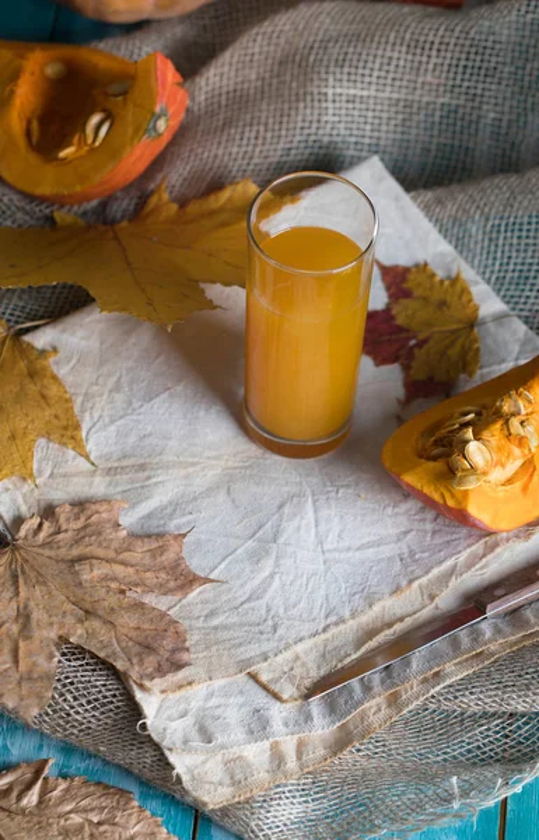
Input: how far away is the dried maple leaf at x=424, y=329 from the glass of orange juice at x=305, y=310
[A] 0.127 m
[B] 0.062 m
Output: [A]
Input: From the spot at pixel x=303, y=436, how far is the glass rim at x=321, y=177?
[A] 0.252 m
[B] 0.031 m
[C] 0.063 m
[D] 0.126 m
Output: [D]
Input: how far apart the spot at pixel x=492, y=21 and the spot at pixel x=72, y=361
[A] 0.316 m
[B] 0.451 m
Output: [A]
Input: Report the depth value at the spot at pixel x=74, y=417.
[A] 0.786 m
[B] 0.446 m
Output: [A]
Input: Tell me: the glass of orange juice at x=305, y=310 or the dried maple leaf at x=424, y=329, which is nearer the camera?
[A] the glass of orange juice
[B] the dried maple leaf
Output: [A]
